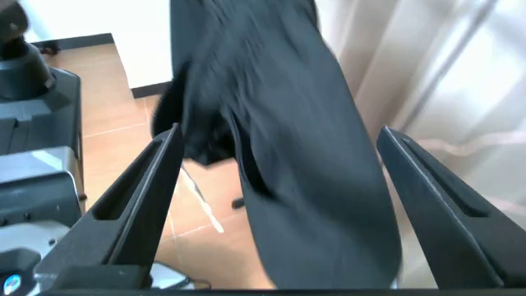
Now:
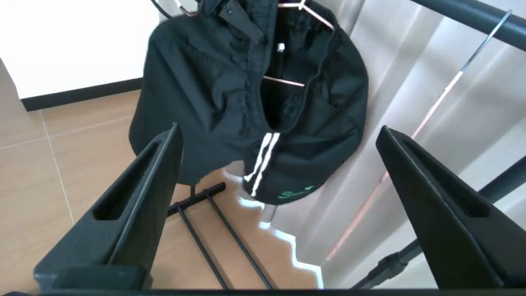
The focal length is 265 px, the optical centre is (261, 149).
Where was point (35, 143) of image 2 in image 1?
[138, 127]
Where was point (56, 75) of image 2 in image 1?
[157, 68]
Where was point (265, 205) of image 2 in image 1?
hidden
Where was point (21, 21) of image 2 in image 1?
[136, 22]
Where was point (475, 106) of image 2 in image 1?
out of view
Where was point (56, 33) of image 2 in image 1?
[160, 31]
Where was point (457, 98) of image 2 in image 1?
out of view
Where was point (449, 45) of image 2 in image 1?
out of view
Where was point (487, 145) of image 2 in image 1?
out of view
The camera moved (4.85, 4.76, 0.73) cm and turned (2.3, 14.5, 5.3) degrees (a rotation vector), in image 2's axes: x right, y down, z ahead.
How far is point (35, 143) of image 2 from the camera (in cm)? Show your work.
In image 1: (138, 127)
Lens distortion: small
Corrected for the turn = (138, 127) rotated by (-2.3, -14.5, -5.3) degrees = (42, 152)
Disparity in y = 152 - 143 = 9 px, too small to triangulate
Depth by eye ≈ 143.2 cm
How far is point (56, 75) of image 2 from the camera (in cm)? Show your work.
In image 1: (157, 68)
Lens distortion: small
Corrected for the turn = (157, 68) rotated by (-2.3, -14.5, -5.3) degrees = (63, 83)
Disparity in y = 83 - 75 = 8 px, too small to triangulate
Depth by eye ≈ 155.4 cm
